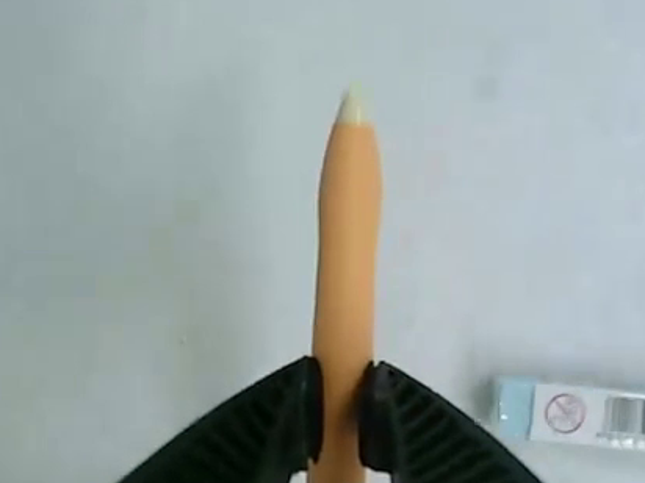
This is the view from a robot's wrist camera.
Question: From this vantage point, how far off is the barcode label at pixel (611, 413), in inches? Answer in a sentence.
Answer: In this image, the depth of the barcode label at pixel (611, 413) is roughly 6.8 inches.

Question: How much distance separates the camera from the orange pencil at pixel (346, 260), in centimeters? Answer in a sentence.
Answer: From where the picture was taken, the orange pencil at pixel (346, 260) is about 13.5 centimeters away.

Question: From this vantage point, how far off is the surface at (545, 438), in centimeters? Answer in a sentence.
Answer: The surface at (545, 438) is at a depth of 17.4 centimeters.

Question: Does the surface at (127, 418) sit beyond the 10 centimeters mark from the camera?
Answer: Yes.

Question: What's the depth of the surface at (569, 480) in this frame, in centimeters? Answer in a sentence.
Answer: In this image, the depth of the surface at (569, 480) is roughly 18.8 centimeters.

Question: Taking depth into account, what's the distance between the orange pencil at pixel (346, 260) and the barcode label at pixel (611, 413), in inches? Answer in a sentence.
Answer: The estimated distance from the barcode label at pixel (611, 413) to the orange pencil at pixel (346, 260) is 3.4 inches.

